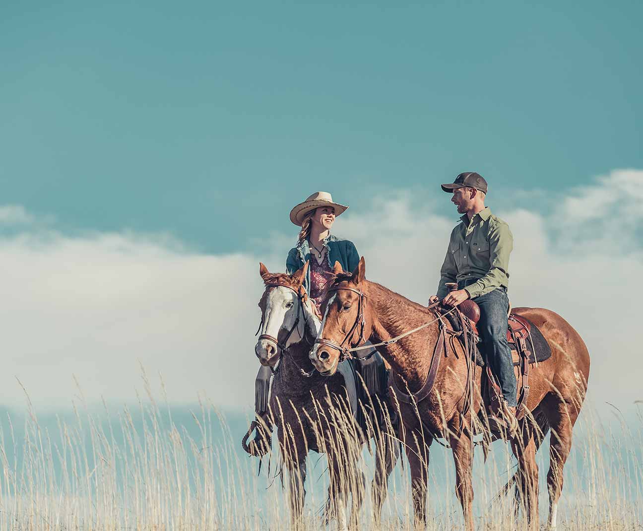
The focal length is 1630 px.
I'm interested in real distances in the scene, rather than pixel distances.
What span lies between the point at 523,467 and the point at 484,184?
3.37 m

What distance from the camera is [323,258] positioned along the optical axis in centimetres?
1859

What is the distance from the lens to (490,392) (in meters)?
16.9

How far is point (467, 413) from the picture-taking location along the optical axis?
1617 cm

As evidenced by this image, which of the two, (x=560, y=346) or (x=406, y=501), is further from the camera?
(x=560, y=346)

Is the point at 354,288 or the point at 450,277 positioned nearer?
the point at 354,288

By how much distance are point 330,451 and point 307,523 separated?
91 centimetres

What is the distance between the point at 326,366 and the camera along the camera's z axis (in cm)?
1465

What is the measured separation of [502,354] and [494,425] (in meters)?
0.74

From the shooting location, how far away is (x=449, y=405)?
16000mm

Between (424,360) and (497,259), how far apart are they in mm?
2115

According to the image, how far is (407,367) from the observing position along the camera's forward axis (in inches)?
626

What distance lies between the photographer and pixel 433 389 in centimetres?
1598

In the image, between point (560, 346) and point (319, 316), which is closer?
point (319, 316)

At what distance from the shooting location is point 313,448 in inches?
673

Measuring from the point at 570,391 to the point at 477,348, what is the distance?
336 centimetres

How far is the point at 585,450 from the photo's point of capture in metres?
17.4

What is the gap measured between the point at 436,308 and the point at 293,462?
7.35 ft

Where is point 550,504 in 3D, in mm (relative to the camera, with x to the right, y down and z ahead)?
(2729, 2853, 19375)

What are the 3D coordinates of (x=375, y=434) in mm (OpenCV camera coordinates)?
(575, 1809, 17359)

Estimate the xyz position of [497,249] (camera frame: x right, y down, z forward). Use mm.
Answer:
(1919, -170, 17687)
